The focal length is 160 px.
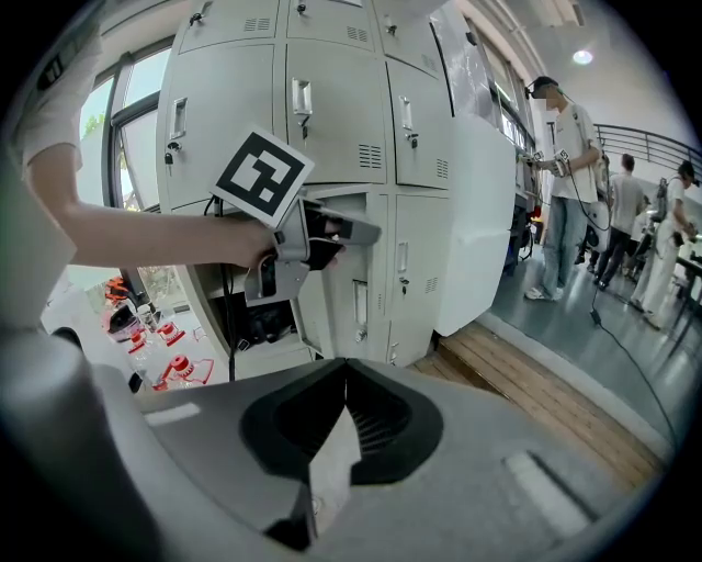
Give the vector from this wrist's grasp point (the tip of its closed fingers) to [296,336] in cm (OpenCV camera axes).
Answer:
(-17.3, 15.4, 43.3)

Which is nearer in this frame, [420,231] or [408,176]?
[408,176]

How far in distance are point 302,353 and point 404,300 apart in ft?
1.366

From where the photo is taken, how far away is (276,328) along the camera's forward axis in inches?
20.38

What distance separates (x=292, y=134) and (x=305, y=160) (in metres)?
0.299

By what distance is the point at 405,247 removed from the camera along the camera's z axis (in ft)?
1.713

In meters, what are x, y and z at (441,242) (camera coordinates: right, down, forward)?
(0.356, -0.133, 0.581)

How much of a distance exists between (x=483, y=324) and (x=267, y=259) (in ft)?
4.094

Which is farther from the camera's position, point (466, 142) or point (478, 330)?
point (478, 330)

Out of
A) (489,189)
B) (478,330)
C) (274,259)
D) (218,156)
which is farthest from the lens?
(478,330)

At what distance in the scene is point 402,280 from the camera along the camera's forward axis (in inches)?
22.26

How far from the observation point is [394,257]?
0.518 m

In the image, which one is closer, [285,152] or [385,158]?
[285,152]

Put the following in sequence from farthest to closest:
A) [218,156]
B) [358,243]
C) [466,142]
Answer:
[466,142] > [218,156] > [358,243]

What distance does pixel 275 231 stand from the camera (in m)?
0.122

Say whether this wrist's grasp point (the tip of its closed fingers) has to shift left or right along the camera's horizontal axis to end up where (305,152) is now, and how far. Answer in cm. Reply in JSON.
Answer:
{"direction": "left", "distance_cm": 9.0}

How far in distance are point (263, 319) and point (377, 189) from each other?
0.522m

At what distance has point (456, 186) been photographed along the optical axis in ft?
1.703

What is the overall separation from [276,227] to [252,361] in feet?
1.743

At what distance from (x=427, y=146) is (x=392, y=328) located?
662 millimetres

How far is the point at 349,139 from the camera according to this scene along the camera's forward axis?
13.28 inches

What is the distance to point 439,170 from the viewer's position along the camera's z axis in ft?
1.515

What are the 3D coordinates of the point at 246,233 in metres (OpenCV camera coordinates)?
(-0.096, -0.040, 0.137)

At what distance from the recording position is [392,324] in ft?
2.057

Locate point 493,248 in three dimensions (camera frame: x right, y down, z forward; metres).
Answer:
(0.699, -0.136, 0.648)

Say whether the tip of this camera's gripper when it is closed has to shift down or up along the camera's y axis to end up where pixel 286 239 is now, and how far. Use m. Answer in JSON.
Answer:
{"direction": "up", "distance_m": 0.084}

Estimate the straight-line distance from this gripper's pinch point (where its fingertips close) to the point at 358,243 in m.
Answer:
0.128
